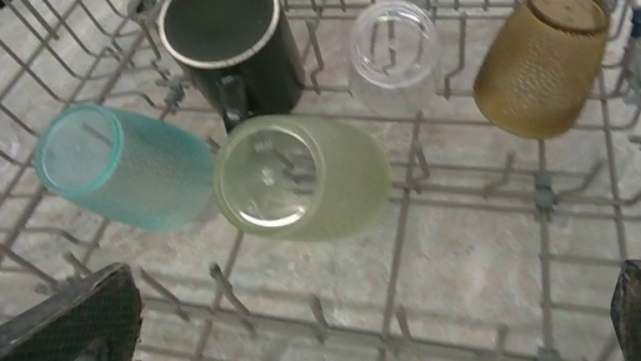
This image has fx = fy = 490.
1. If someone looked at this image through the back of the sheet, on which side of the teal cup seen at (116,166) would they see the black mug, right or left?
left
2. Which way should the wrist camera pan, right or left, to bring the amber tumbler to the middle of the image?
right
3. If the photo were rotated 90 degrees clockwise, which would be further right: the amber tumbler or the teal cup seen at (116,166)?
the amber tumbler
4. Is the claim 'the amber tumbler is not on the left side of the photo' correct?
yes
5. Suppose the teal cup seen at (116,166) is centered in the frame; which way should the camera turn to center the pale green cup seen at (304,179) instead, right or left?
right
